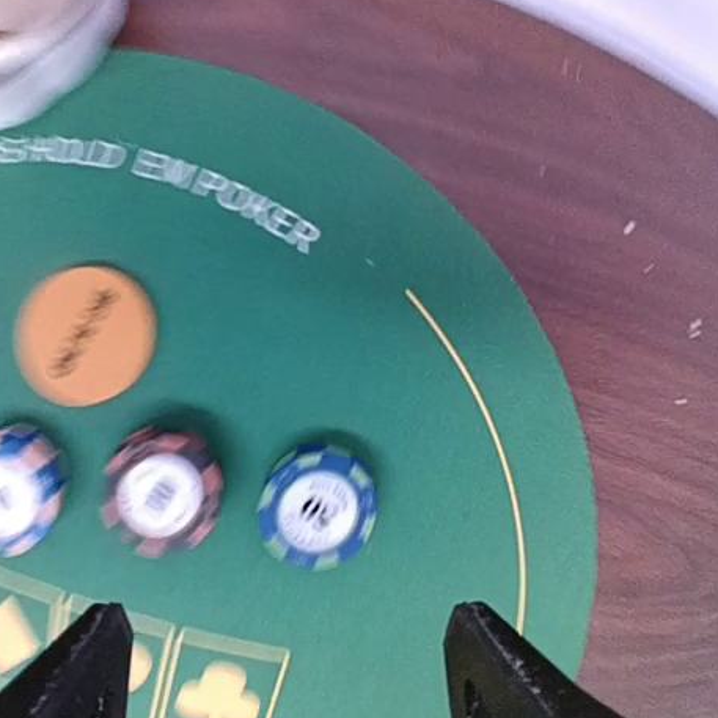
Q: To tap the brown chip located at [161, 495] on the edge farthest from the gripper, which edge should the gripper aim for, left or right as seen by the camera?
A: Left
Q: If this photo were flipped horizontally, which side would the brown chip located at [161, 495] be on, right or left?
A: Right
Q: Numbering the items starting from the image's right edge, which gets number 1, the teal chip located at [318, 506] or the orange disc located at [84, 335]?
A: The teal chip
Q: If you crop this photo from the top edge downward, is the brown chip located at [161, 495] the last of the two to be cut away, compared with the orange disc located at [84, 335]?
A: Yes
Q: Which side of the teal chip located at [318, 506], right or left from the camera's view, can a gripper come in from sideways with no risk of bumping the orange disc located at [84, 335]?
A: Right
